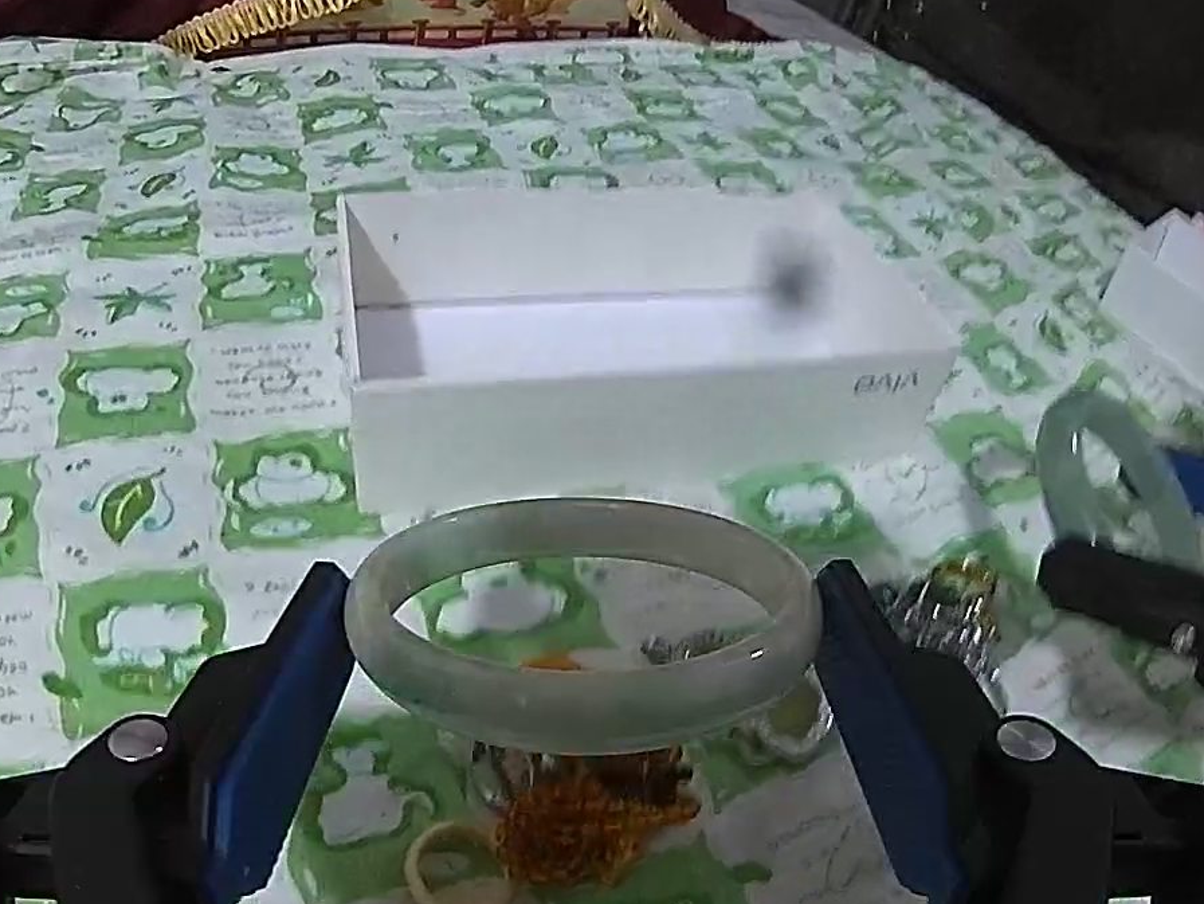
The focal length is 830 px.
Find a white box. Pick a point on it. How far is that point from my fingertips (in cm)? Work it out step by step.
Where the fingertips would meet: at (583, 579), depth ≈ 13.1 cm
White box: at (526, 339), depth ≈ 28.3 cm
Ahead = object depth − fingertip depth = 28.3 − 13.1 = 15.2 cm
Right of the fingertips ≈ -2.0 cm
Down from the fingertips ≈ -4.3 cm
Total distance = √(ahead² + right² + down²) = √(15.2² + (-2.0)² + (-4.3)²) = 15.9 cm
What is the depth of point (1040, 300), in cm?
36.8
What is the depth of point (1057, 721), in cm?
19.0
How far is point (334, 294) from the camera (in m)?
0.287
